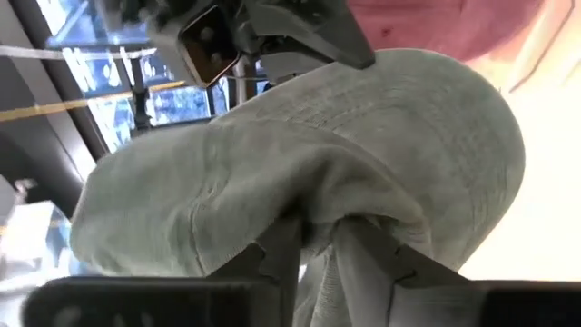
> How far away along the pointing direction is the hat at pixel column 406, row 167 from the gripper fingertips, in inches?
About 0.6 inches, forward only.
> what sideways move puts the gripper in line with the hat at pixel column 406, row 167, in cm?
For the hat at pixel column 406, row 167: 3.6 centimeters right.
